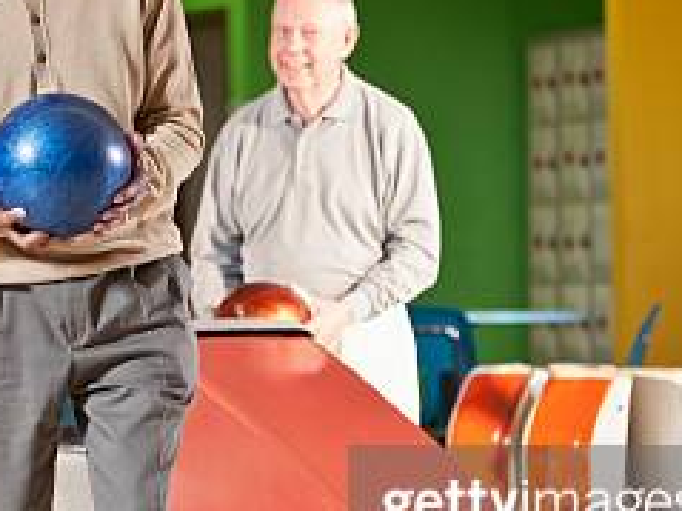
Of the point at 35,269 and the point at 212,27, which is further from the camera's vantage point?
the point at 212,27

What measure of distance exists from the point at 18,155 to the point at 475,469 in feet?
12.9

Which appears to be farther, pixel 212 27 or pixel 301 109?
pixel 212 27

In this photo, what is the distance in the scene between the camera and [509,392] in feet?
26.8

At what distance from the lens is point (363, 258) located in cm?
633

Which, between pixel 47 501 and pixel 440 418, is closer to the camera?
pixel 47 501

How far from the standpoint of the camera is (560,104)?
55.2ft

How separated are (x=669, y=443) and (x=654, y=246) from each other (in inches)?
277

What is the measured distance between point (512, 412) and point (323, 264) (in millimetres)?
1883

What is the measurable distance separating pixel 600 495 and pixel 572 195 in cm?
882

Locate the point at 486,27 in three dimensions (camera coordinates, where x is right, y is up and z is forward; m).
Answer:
(0.77, 1.21, 17.14)

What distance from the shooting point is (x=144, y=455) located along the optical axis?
4.36 metres

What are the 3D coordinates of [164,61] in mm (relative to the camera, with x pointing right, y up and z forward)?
(-246, 270, 4480)

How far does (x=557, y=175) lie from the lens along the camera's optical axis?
1685cm

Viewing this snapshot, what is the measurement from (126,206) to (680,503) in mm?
4051

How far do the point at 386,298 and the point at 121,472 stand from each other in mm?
1931

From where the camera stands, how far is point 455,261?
56.4 ft

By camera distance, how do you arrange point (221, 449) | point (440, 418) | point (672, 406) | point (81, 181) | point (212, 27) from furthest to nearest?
point (212, 27) > point (440, 418) > point (672, 406) > point (221, 449) > point (81, 181)

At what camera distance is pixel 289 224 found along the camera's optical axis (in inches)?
250

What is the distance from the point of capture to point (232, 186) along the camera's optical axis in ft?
21.3

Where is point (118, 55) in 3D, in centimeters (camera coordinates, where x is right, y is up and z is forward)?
(-31, 27, 442)

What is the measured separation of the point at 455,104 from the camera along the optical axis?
17.1 metres

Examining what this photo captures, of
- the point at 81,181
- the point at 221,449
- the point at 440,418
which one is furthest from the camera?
the point at 440,418
